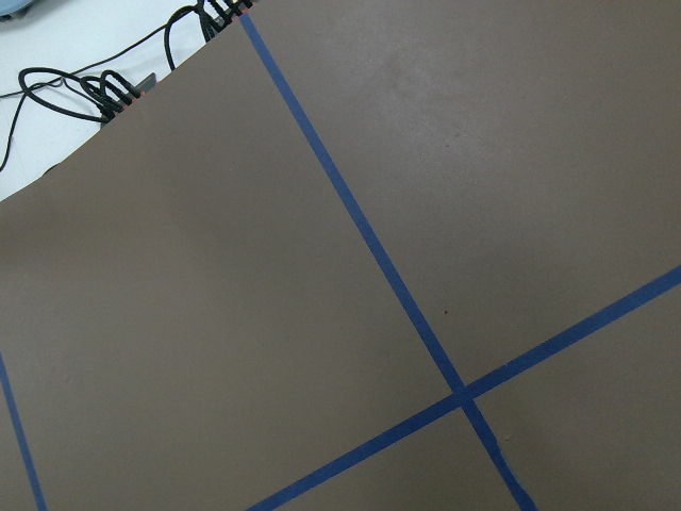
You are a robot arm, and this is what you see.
Question: distance camera the spot at pixel (x=468, y=394)
Give it in mm. No need to be exact. Format: JSON
Answer: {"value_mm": 351}

Question: How far is the spot at pixel (x=398, y=428) located from the spot at pixel (x=468, y=394)? Give it in mm. No need to be exact. Format: JSON
Answer: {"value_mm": 58}

Question: How much is the distance from the spot at pixel (x=446, y=150) to the spot at pixel (x=350, y=376)? Give it in mm. No need to be exact. Format: JSON
Answer: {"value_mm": 192}

